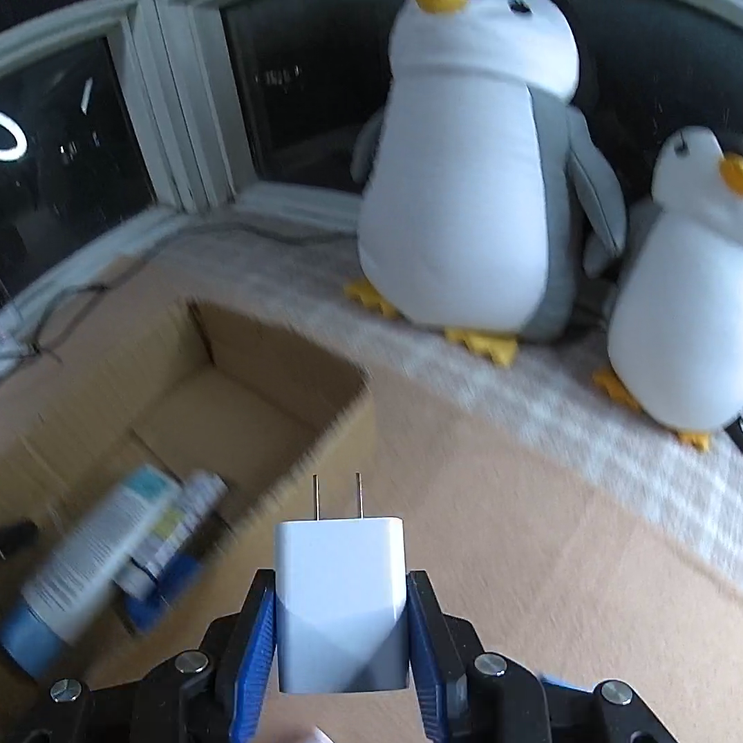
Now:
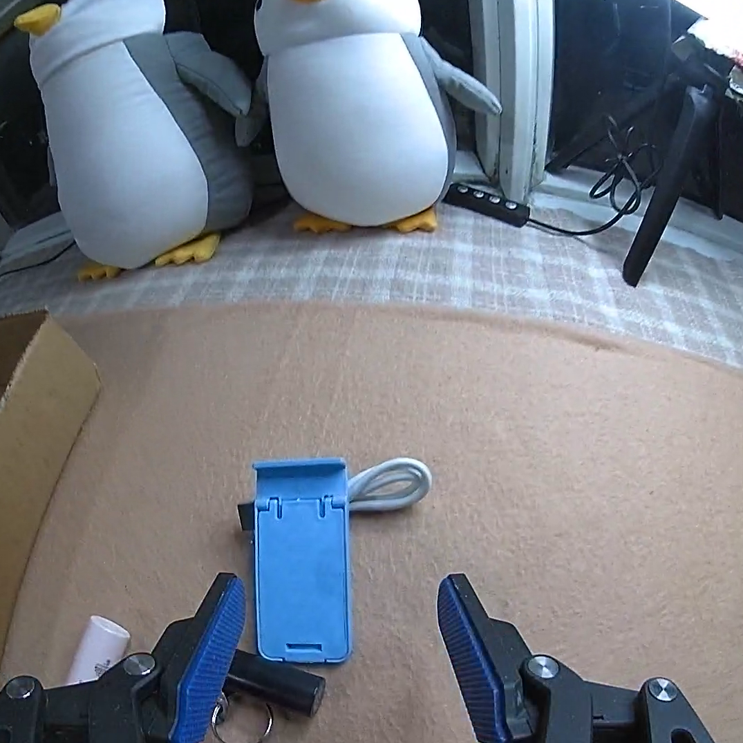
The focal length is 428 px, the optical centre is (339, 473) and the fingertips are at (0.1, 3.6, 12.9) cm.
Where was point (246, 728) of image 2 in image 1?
out of view
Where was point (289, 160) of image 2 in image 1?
[632, 324]
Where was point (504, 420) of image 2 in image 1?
[696, 682]
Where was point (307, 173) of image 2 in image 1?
[639, 349]
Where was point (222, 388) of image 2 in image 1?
[507, 548]
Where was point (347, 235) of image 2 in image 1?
[636, 417]
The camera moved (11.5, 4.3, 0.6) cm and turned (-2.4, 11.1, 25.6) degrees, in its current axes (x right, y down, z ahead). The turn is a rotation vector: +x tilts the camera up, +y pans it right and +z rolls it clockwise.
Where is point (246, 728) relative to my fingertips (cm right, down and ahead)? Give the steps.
Match in image 1: out of view, so can't triangulate
Depth ~ 14.3 cm
Right of the camera ~ -3.6 cm
Down from the camera ~ 10.0 cm
Offset = (right, down, depth) - fingertips = (-3.6, 10.0, 14.3) - (0.1, 3.6, 12.9) = (-3.7, 6.4, 1.4) cm
Between the fingers? no
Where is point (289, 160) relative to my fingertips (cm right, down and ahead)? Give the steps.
Match in image 1: (632, 324)
Lens distortion: too large to triangulate
Depth ~ 22.7 cm
Right of the camera ~ -3.3 cm
Down from the camera ~ -20.8 cm
Offset = (right, down, depth) - fingertips = (-3.3, -20.8, 22.7) - (0.1, 3.6, 12.9) = (-3.4, -24.4, 9.8) cm
Between the fingers? no
